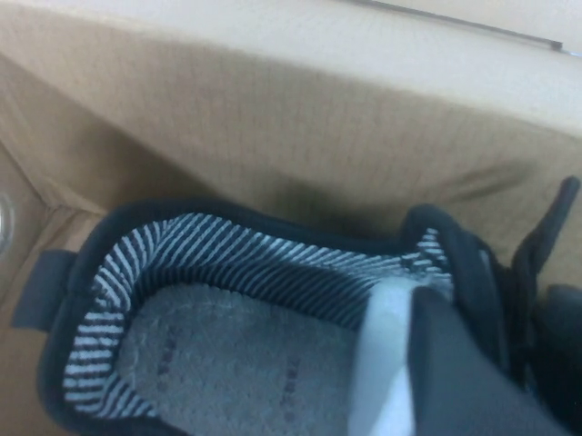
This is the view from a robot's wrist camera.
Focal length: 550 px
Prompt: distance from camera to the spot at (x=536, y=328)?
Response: About 4.2 inches.

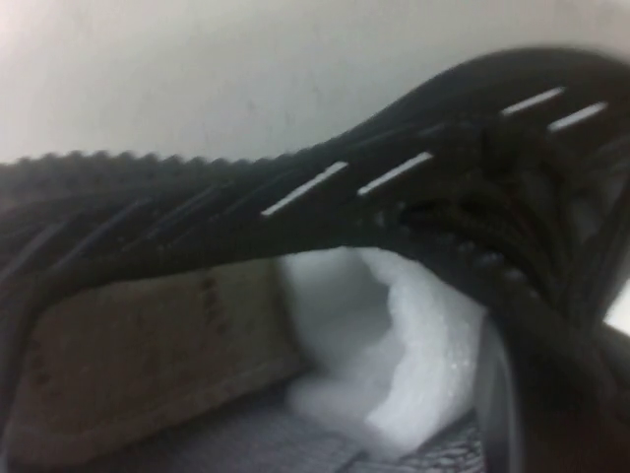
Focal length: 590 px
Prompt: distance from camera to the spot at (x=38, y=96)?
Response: About 6.4 inches.

